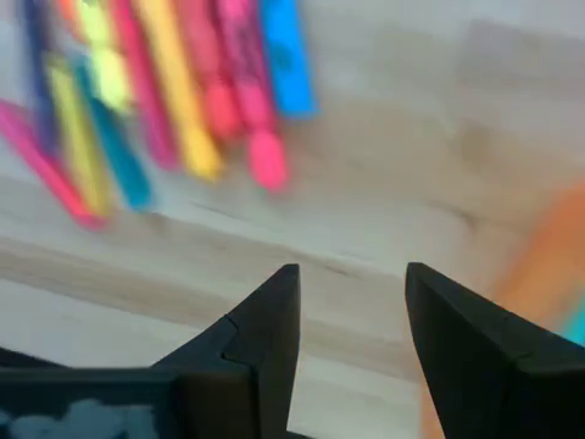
In an unaltered print of this photo, which half, right or left, should you tell a friend to check for the yellow marker seen at (180, 98)?
1. left
2. right
Answer: 1.
If you stood facing the lens, would the blue marker seen at (285, 48) be on your right compared to the yellow marker seen at (180, 98)?
1. no
2. yes
Answer: 1.
Suppose the image is a map with north at the bottom. Is the yellow marker seen at (180, 98) north of the pink marker seen at (243, 32)?
1. no
2. yes
Answer: 2.
